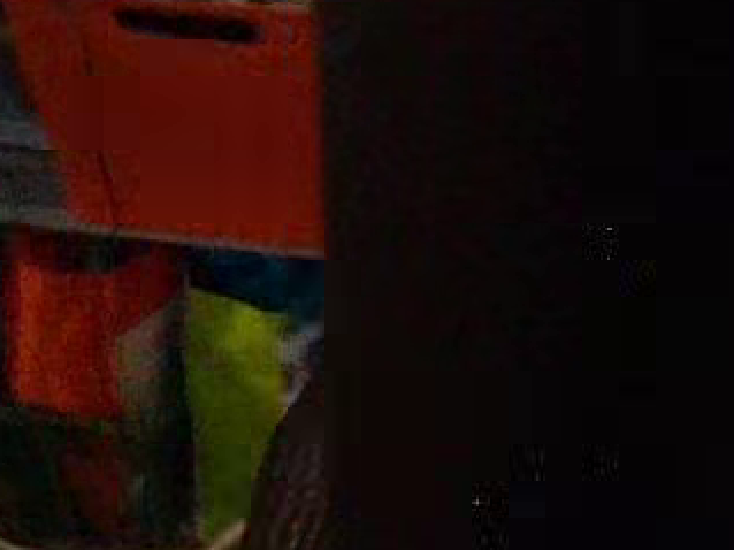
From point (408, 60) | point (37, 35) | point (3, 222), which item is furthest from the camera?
point (3, 222)

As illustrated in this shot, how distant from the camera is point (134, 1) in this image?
1.952ft

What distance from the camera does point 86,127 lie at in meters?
0.67

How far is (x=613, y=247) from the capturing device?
45 mm

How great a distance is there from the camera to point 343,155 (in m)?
0.04

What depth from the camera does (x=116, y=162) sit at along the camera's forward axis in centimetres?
69.1

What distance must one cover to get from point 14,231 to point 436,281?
81.8cm

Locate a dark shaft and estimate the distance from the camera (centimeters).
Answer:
(663, 212), 4.4 centimeters

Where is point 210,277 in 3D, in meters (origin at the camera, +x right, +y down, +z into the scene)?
(-0.133, 0.000, 0.817)

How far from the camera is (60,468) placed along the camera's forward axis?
3.089ft

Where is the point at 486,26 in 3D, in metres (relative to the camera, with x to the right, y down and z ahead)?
(0.005, -0.011, 0.041)

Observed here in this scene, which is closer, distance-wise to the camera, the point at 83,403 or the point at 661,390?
the point at 661,390

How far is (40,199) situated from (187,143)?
0.560 feet

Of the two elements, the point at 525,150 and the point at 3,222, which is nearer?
the point at 525,150

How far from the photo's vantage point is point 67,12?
0.61 m

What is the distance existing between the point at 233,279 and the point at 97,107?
20.9 cm

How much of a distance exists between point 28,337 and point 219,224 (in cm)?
23.0

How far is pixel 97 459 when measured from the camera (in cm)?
91.7
